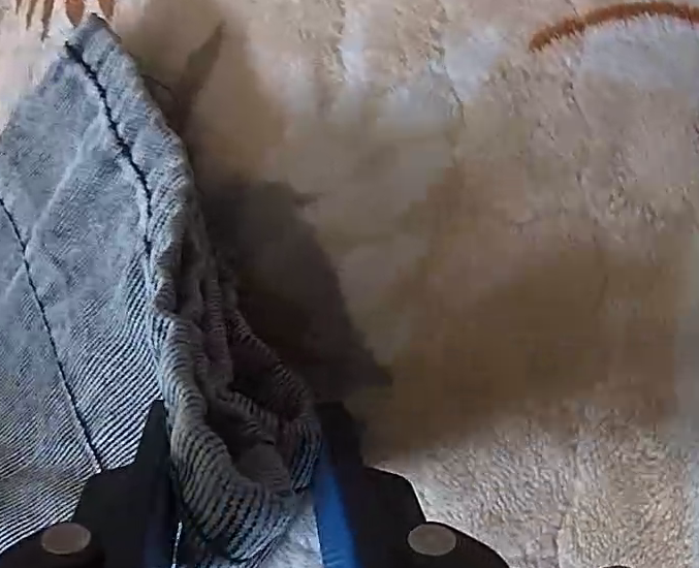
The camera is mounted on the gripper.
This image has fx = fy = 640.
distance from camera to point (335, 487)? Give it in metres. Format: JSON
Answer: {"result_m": 0.095}
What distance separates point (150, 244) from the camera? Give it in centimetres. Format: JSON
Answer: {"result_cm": 13.6}
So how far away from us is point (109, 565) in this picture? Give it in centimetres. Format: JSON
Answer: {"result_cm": 7.3}
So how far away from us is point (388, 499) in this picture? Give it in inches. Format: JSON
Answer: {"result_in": 3.6}
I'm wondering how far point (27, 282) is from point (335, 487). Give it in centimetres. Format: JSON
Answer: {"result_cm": 11.9}
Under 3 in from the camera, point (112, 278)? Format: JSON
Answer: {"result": false}
